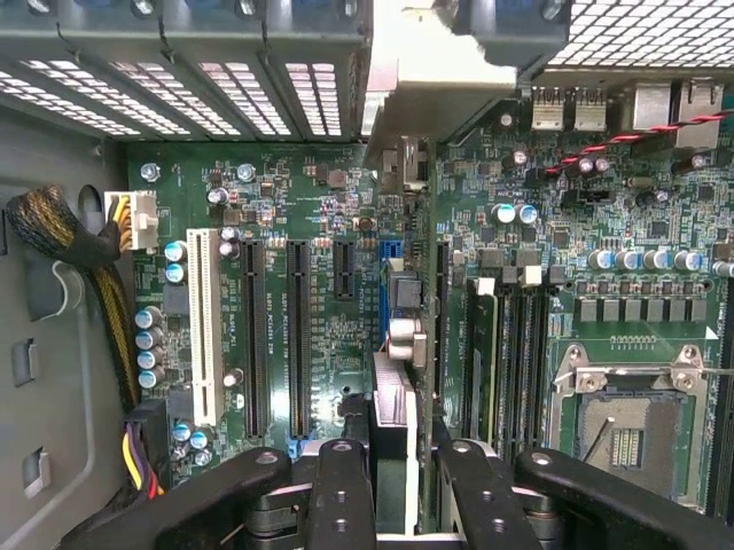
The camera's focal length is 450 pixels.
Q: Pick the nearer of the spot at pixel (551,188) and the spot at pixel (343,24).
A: The spot at pixel (343,24) is closer to the camera.
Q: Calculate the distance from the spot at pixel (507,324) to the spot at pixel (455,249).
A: Estimated: 0.042 metres.
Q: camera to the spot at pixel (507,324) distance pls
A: 0.207 metres from the camera.
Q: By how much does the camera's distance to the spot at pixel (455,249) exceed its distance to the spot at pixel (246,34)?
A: Something like 0.115 metres.
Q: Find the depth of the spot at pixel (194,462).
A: I'd estimate 0.211 metres.
